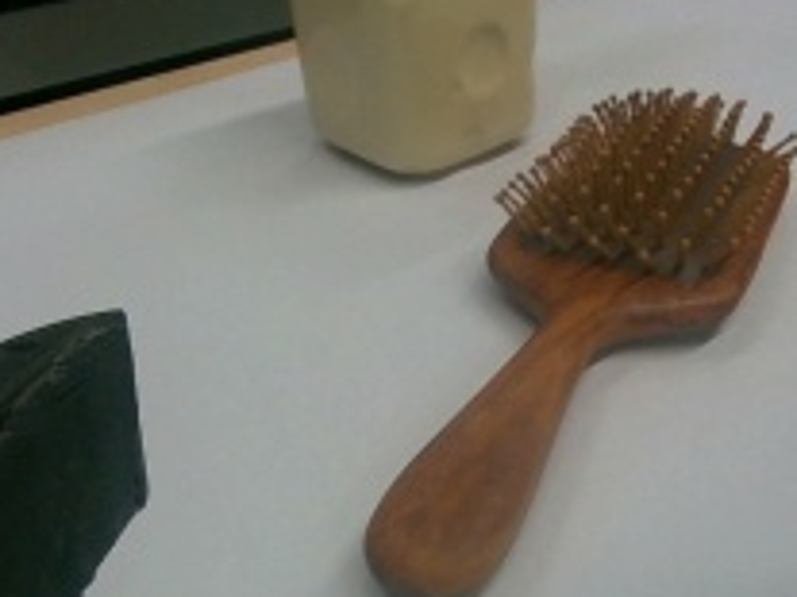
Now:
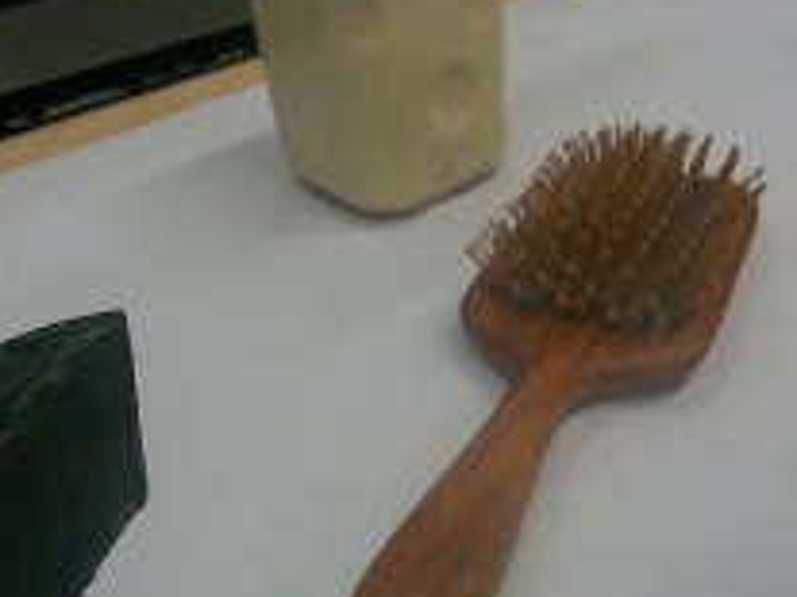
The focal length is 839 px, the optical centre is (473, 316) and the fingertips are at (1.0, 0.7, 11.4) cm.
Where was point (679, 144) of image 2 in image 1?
[711, 105]
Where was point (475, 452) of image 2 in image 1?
[503, 381]
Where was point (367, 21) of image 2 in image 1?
out of view
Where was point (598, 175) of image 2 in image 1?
[630, 127]
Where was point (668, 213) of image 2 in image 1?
[701, 162]
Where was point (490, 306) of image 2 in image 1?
[519, 252]
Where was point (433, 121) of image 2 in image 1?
[463, 81]
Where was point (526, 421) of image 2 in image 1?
[555, 355]
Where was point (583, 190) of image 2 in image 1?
[615, 139]
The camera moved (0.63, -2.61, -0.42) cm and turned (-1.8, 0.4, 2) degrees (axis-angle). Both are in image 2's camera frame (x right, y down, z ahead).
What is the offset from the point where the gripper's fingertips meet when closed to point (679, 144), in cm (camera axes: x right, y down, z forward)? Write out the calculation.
Match in image 1: (711, 105)
Lens distortion: small
Corrected for the turn = (711, 105) rotated by (1.8, -0.4, -2) degrees = (699, 69)
Disparity in y = 69 - 144 = -75 px
Pixels from centre = 69 - 316 = -247 px
Depth = (focal length * move down - pixels from centre * move ahead) / disparity = (839 * (-2.61) - (-247) * (-0.42)) / (-75) = (-2189.79 - 103.74) / (-75) = -2293.53 / (-75) = 30.6 cm
Right of the camera = (x - centre x) * depth / focal length = (679 - 473) * 30.6 / 839 = 7.5 cm
Down from the camera = (y - centre y) * depth / focal length = (144 - 316) * 30.6 / 839 = -6.3 cm
Offset = (right, down, depth) - fingertips = (7.5, -6.3, 30.6) - (1.0, 0.7, 11.4) = (6.5, -7.0, 19.2) cm
Would closing now pinch that exact spot? no
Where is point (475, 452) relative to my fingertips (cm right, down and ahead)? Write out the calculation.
Match in image 1: (503, 381)
Lens distortion: small
Corrected for the turn = (503, 381) rotated by (1.8, -0.4, -2) degrees = (499, 354)
Disparity in y = 354 - 452 = -98 px
Pixels from centre = 354 - 316 = 38 px
Depth = (focal length * move down - pixels from centre * move ahead) / disparity = (839 * (-2.61) - 38 * (-0.42)) / (-98) = (-2189.79 - (-15.96)) / (-98) = -2173.83 / (-98) = 22.2 cm
Right of the camera = (x - centre x) * depth / focal length = (475 - 473) * 22.2 / 839 = 0.1 cm
Down from the camera = (y - centre y) * depth / focal length = (452 - 316) * 22.2 / 839 = 3.6 cm
Offset = (right, down, depth) - fingertips = (0.1, 3.6, 22.2) - (1.0, 0.7, 11.4) = (-0.9, 2.9, 10.8) cm
Would closing now pinch that exact spot? no
